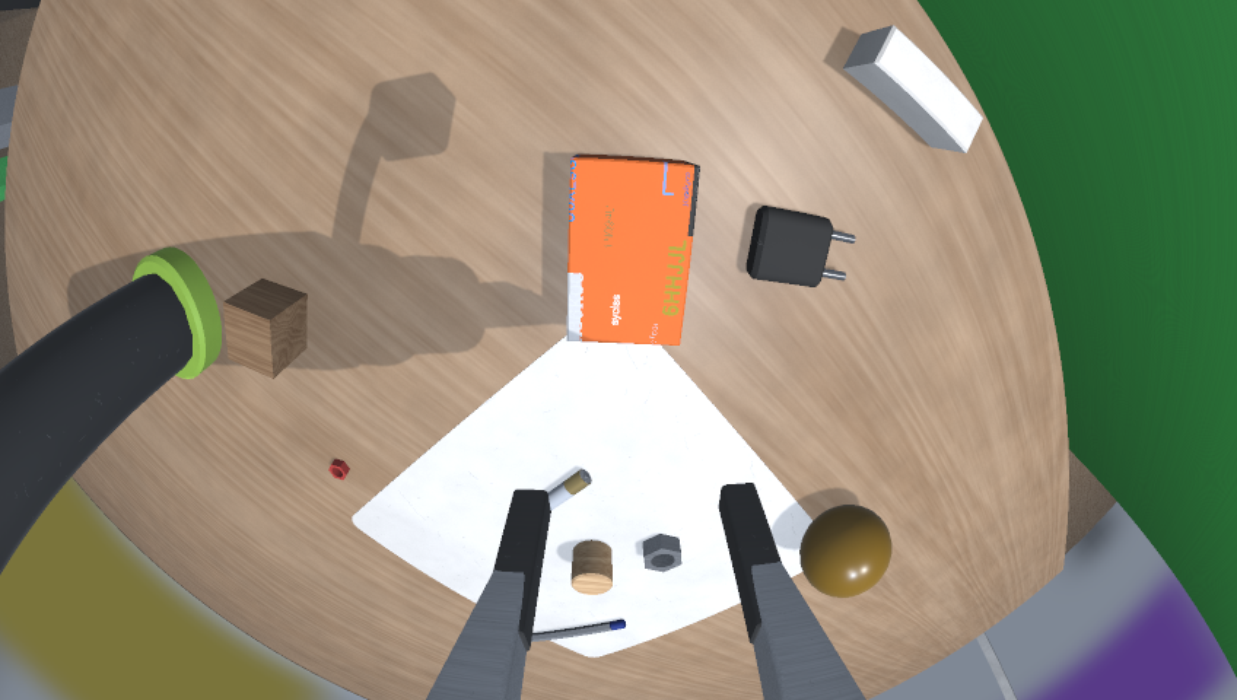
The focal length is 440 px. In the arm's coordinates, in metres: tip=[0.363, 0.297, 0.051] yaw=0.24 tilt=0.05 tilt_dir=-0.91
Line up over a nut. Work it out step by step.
Nut: pixel (661, 546)
Going straight down, the gripper lands at: (622, 317)
Error right in the picture ≈ 0.023 m
Error up in the picture ≈ -0.159 m
Picture right, in the arm's axes = (cos(yaw), sin(yaw)) = (cos(0.24), sin(0.24)) = (0.971, 0.238)
Picture up, in the arm's axes = (-sin(yaw), cos(yaw)) = (-0.238, 0.971)
Move = error right × picture right + error up × picture up = 0.023 × (0.971, 0.238) + (-0.159) × (-0.238, 0.971) = (0.060, -0.149) m
Target = tip + move = (0.363, 0.297) + (0.060, -0.149) = (0.423, 0.148) m
Distance to move = √(0.060² + (-0.149)²) = 0.161 m
Lined up already (within 0.02 m)? 0.161 ≥ 0.02, so no
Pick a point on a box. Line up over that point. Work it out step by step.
Box: pixel (629, 248)
Going straight down, the gripper lands at: (622, 317)
Error right in the picture ≈ 0.002 m
Error up in the picture ≈ 0.044 m
Picture right, in the arm's axes = (cos(yaw), sin(yaw)) = (cos(0.24), sin(0.24)) = (0.971, 0.238)
Picture up, in the arm's axes = (-sin(yaw), cos(yaw)) = (-0.238, 0.971)
Move = error right × picture right + error up × picture up = 0.002 × (0.971, 0.238) + 0.044 × (-0.238, 0.971) = (-0.009, 0.043) m
Target = tip + move = (0.363, 0.297) + (-0.009, 0.043) = (0.354, 0.340) m
Distance to move = √((-0.009)² + 0.043²) = 0.044 m
Lined up already (within 0.02 m)? 0.044 ≥ 0.02, so no
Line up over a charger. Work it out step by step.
Charger: pixel (792, 247)
Going straight down, the gripper lands at: (622, 317)
Error right in the picture ≈ 0.076 m
Error up in the picture ≈ 0.038 m
Picture right, in the arm's axes = (cos(yaw), sin(yaw)) = (cos(0.24), sin(0.24)) = (0.971, 0.238)
Picture up, in the arm's axes = (-sin(yaw), cos(yaw)) = (-0.238, 0.971)
Move = error right × picture right + error up × picture up = 0.076 × (0.971, 0.238) + 0.038 × (-0.238, 0.971) = (0.065, 0.055) m
Target = tip + move = (0.363, 0.297) + (0.065, 0.055) = (0.428, 0.352) m
Distance to move = √(0.065² + 0.055²) = 0.085 m
Lined up already (within 0.02 m)? 0.085 ≥ 0.02, so no
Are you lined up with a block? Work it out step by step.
Block: pixel (913, 89)
Going straight down, the gripper lands at: (622, 317)
Error right in the picture ≈ 0.123 m
Error up in the picture ≈ 0.115 m
Picture right, in the arm's axes = (cos(yaw), sin(yaw)) = (cos(0.24), sin(0.24)) = (0.971, 0.238)
Picture up, in the arm's axes = (-sin(yaw), cos(yaw)) = (-0.238, 0.971)
Move = error right × picture right + error up × picture up = 0.123 × (0.971, 0.238) + 0.115 × (-0.238, 0.971) = (0.092, 0.141) m
Target = tip + move = (0.363, 0.297) + (0.092, 0.141) = (0.455, 0.438) m
Distance to move = √(0.092² + 0.141²) = 0.168 m
Lined up (within 0.02 m)? 0.168 ≥ 0.02, so no
